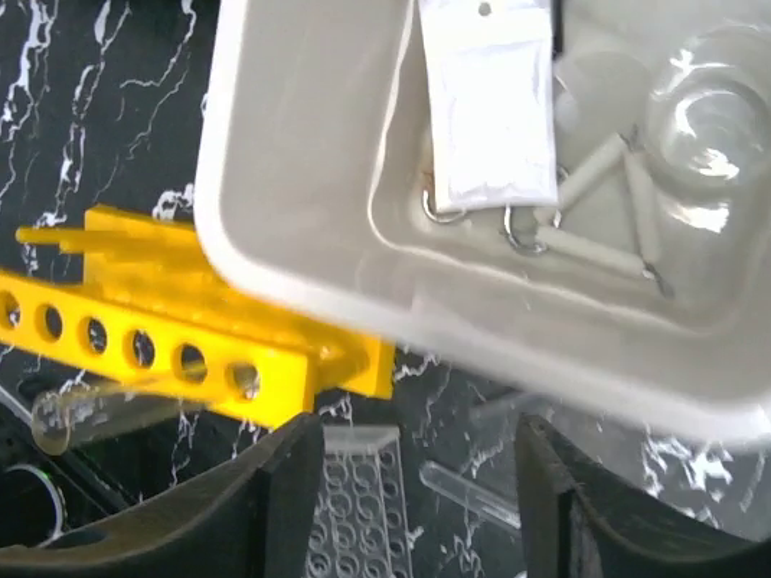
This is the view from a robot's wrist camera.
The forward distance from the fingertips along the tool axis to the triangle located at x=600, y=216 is 169 millimetres.
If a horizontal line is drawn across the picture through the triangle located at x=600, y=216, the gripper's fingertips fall below it.
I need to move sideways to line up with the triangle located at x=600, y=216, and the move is 86 millimetres to the right.
